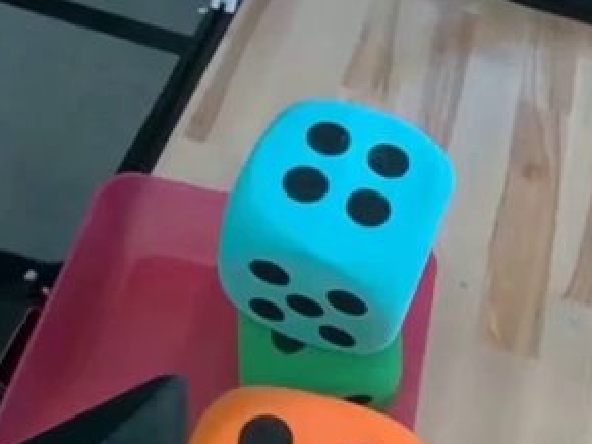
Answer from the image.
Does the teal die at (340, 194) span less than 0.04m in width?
no
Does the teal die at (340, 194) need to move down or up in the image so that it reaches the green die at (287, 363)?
down
